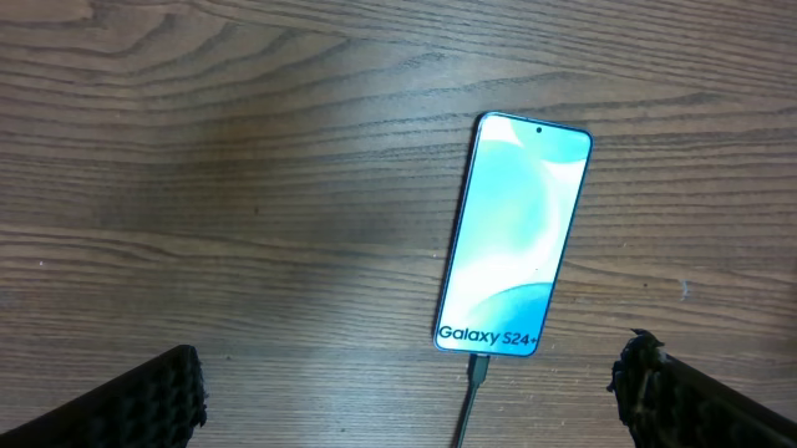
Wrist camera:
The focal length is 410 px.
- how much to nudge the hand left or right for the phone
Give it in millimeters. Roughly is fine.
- It's 73 mm to the right.
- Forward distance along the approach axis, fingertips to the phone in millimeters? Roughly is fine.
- 159 mm ahead.
